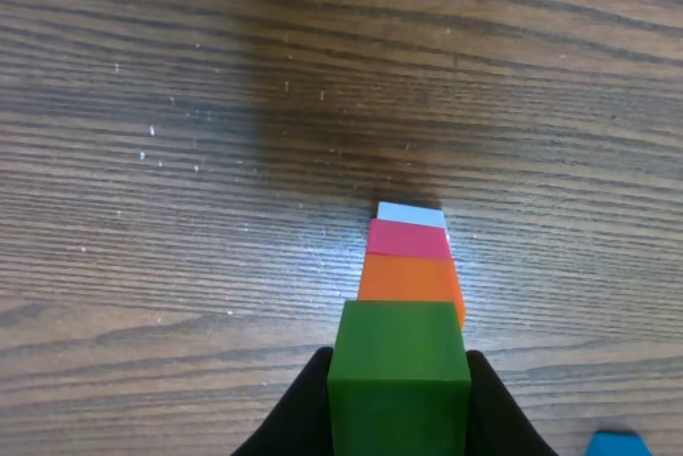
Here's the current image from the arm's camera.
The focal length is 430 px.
### How far are the fingers' ends from the green cube?
0.022 metres

